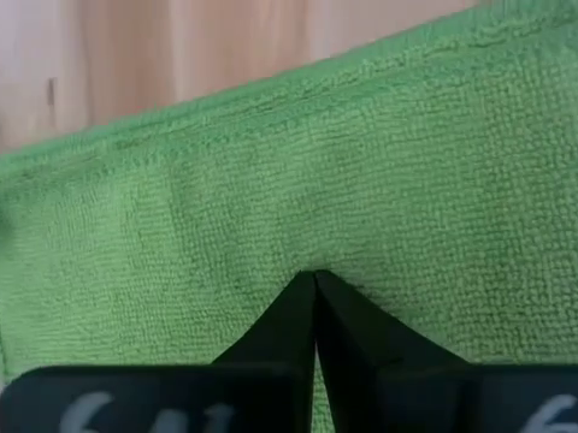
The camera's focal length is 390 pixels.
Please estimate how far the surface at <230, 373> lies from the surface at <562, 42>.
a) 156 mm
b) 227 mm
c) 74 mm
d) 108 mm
d)

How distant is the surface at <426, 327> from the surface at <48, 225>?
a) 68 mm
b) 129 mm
b)

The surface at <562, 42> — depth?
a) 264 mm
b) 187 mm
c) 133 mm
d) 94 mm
d)

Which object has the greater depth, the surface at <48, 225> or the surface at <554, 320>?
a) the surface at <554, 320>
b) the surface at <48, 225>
b)

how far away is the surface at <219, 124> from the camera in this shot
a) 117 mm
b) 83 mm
a)

